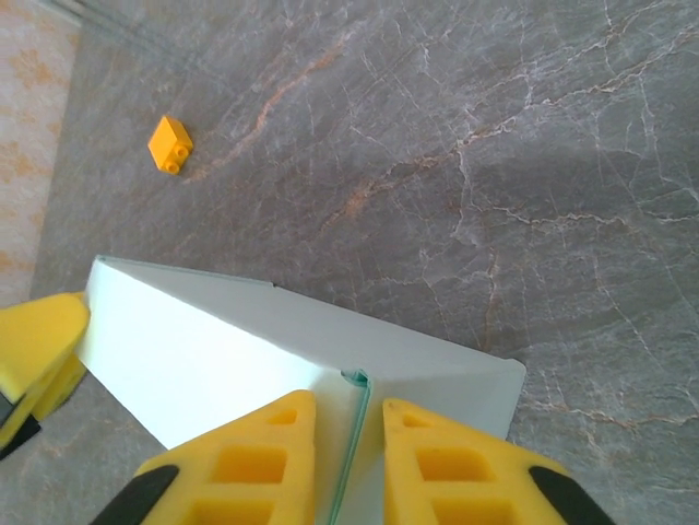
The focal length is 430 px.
Could you estimate how far the surface at column 660, row 304 is from the camera?
Options: 26 cm | 13 cm
Answer: 13 cm
how far away is the surface at column 511, row 302 from the camera in this shot
Options: 16 cm | 10 cm | 6 cm
Answer: 16 cm
what is distance between the surface at column 660, row 304 and the surface at column 462, row 444
Options: 5 cm | 10 cm | 2 cm
Answer: 10 cm
I want to know how far the surface at column 556, row 118 is from the camera.
Options: 16 cm | 7 cm | 33 cm
Answer: 16 cm
closer one? the surface at column 61, row 21 / the surface at column 570, row 469
Options: the surface at column 61, row 21 | the surface at column 570, row 469
Answer: the surface at column 570, row 469
If you measured straight from the surface at column 556, row 118 to the surface at column 511, row 302 with a ruler, what would you get?
Options: 7 cm | 4 cm | 13 cm | 24 cm
Answer: 7 cm
Say which is nearer to the lens: the surface at column 84, row 418 or the surface at column 462, row 444.
Options: the surface at column 462, row 444 | the surface at column 84, row 418
Answer: the surface at column 462, row 444
